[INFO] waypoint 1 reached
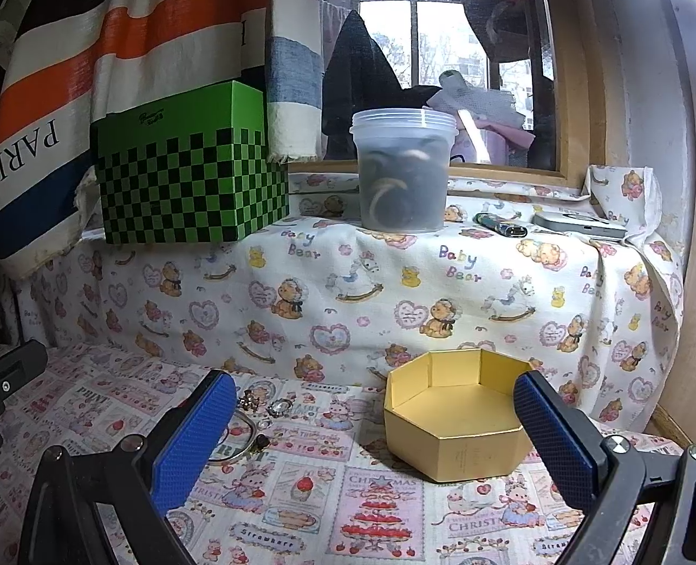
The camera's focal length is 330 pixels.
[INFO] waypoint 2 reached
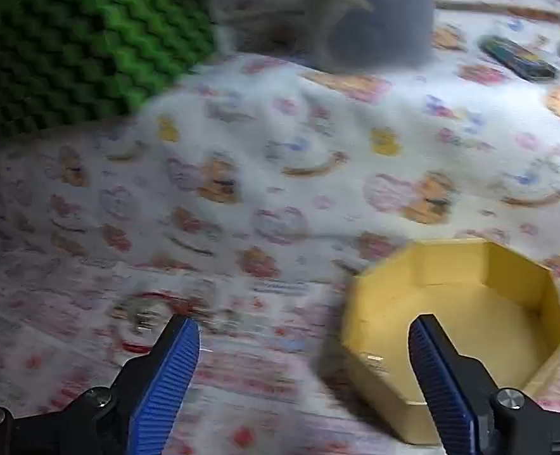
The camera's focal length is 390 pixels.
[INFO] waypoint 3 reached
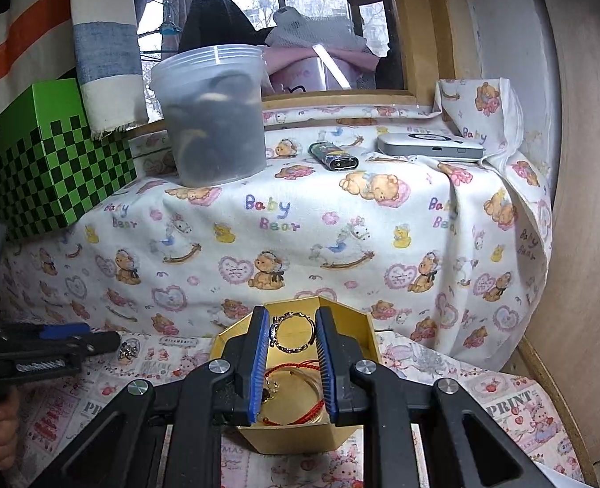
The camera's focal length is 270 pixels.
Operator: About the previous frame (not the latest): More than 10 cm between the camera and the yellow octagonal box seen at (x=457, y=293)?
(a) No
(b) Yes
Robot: (b) Yes
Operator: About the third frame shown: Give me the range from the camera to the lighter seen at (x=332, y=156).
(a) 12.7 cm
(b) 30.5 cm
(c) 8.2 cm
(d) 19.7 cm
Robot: (d) 19.7 cm
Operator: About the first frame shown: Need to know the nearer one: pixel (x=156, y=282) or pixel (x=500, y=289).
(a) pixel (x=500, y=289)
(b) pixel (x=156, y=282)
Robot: (a) pixel (x=500, y=289)
